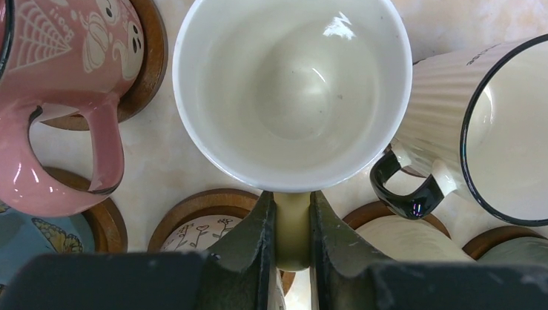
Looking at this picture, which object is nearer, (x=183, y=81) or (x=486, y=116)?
(x=183, y=81)

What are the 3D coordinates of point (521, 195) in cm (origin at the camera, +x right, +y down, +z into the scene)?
(13.2, 2.2, 16.1)

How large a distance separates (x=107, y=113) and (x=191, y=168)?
0.238 feet

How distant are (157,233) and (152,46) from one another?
0.420ft

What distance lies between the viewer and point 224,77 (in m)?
0.130

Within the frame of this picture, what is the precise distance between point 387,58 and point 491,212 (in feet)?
0.296

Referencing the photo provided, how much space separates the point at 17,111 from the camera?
0.364 ft

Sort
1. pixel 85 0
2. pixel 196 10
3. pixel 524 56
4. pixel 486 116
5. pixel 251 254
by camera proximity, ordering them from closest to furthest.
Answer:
pixel 251 254, pixel 196 10, pixel 85 0, pixel 524 56, pixel 486 116

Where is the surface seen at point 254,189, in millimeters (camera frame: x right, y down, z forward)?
(-14, 25, 239)

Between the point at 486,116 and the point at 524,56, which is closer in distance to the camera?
the point at 524,56

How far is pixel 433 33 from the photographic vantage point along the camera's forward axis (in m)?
0.223

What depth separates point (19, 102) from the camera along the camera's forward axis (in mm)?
111

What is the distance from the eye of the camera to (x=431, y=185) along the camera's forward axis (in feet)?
0.491

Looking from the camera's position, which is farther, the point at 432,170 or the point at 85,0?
the point at 432,170

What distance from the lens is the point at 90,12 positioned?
0.135 m

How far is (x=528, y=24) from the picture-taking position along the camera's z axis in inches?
8.88

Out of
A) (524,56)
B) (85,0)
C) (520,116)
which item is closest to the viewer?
(85,0)

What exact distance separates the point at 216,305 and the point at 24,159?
104 mm

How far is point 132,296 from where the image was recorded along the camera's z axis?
0.032 metres

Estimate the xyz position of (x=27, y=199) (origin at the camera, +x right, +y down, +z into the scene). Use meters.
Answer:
(-0.085, 0.015, 0.114)

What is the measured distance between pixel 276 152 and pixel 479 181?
5.31 inches

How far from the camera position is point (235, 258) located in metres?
0.072

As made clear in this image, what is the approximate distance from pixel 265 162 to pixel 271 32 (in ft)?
0.174
